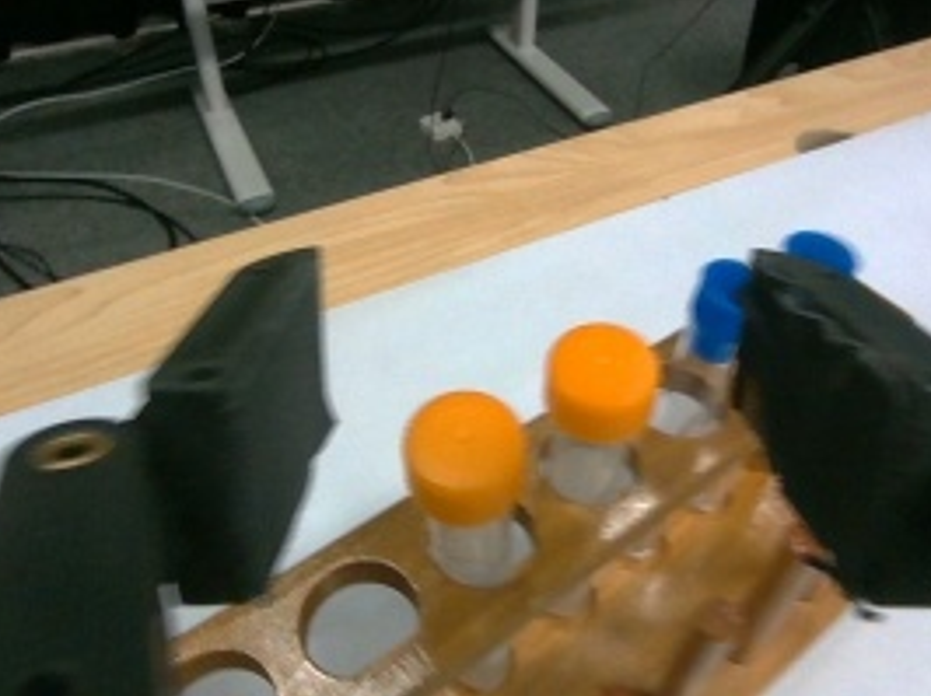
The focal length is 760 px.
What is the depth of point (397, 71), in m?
1.820
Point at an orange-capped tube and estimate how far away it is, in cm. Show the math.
Location: (603, 375)
Edge pixels: (552, 411), (650, 414)
Apparent size = sqrt((650 - 552)^2 + (414 - 411)^2) = 98 px
Actual size: about 1.8 cm
Distance from the camera = focal length * actual size / apparent size = 760 * 1.8 / 98 = 14.0 cm
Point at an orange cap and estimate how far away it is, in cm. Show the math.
Location: (463, 435)
Edge pixels: (465, 393), (465, 522)
Apparent size = 522 - 393 = 129 px
Actual size: about 2.2 cm
Distance from the camera = focal length * actual size / apparent size = 760 * 2.2 / 129 = 13.0 cm
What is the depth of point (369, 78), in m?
1.790
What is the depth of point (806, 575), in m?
0.173
